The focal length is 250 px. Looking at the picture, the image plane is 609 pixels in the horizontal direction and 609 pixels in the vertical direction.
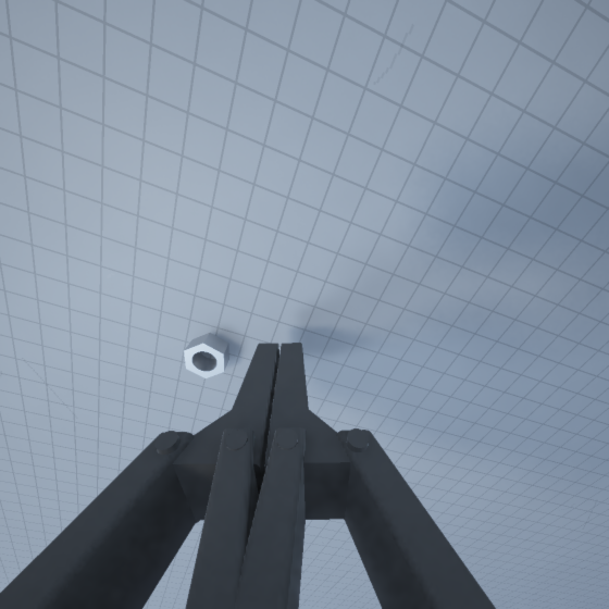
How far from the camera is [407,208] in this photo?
0.09 meters

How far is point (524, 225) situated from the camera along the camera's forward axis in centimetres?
8.9

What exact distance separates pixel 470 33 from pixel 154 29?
0.09 metres

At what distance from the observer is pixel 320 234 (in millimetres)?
90

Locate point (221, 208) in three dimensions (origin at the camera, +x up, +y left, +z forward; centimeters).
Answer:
(3.3, 2.9, 8.6)

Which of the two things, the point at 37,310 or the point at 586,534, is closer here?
the point at 37,310

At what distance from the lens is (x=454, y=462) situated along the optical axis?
148 millimetres

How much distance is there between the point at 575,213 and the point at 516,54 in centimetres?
5.6

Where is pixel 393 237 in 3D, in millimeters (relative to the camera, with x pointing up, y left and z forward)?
(24, -32, 90)

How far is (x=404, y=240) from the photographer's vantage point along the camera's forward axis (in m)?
0.09

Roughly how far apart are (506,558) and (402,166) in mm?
311

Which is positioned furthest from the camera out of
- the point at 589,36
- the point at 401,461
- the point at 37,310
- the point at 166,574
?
the point at 166,574

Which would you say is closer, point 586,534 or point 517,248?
point 517,248

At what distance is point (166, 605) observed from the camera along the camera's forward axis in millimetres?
240

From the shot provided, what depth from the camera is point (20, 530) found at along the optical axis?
6.98 inches

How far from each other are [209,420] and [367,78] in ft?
0.51

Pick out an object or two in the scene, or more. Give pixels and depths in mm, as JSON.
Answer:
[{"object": "nut", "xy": [204, 362], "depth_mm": 110}]

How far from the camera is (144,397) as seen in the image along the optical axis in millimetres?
123
